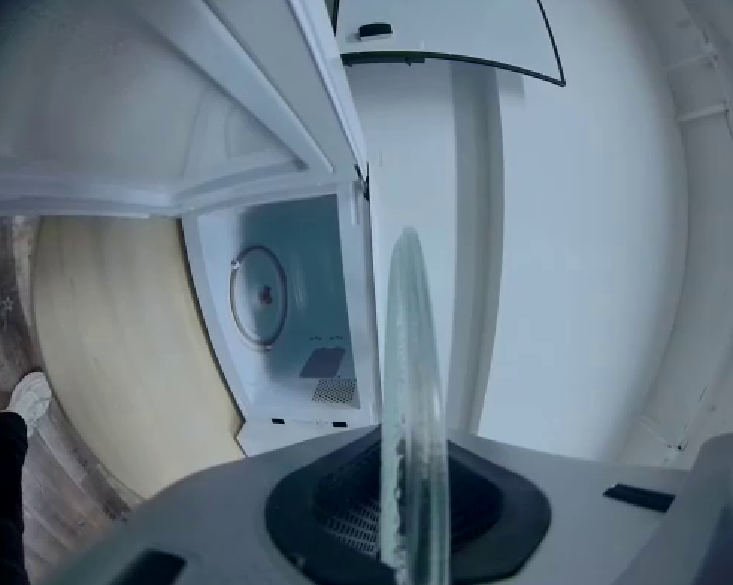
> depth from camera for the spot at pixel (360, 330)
~25.7 centimetres
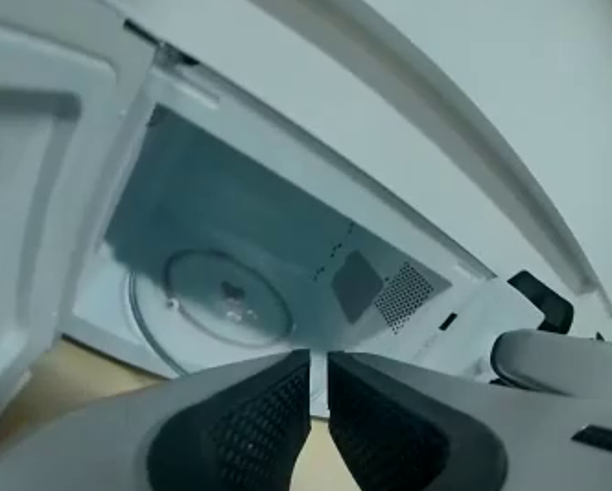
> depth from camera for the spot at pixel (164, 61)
~12.6 centimetres
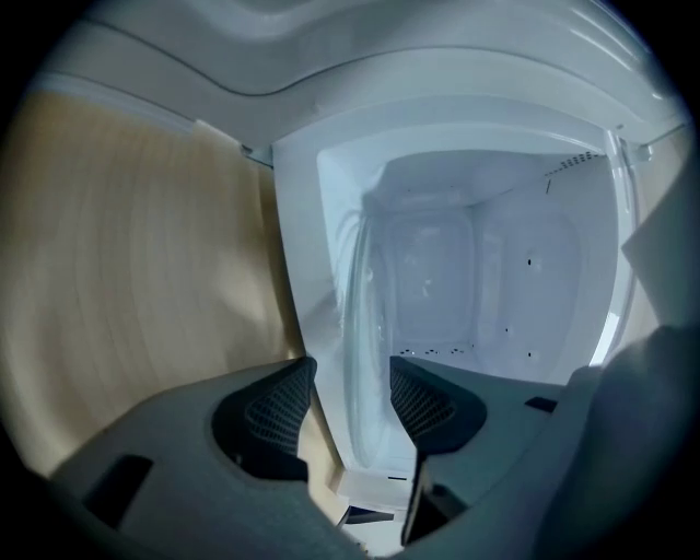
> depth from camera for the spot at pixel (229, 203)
~7.0 centimetres
